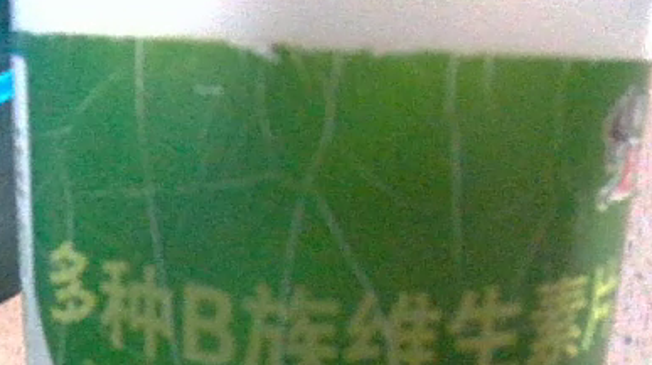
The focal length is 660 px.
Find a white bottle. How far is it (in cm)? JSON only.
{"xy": [334, 185], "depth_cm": 4.4}
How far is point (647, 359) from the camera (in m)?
0.288
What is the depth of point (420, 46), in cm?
4.3
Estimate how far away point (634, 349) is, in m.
0.294
